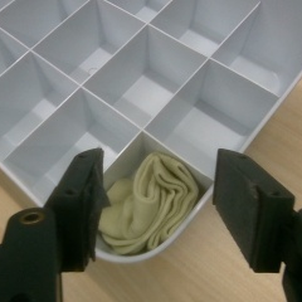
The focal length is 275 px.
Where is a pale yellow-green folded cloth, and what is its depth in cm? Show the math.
Location: (154, 203)
Opposite edges: (107, 244), (186, 166)
Size in pixels = √((186 - 107)² + (244 - 166)²) = 111 px
Physical size ≈ 7.1 cm
Depth = focal length · physical size / size in pixels = 275 · 7.1 / 111 = 17.6 cm
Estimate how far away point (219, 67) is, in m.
0.208
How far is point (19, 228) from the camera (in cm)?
6.2
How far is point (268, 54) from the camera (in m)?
0.255
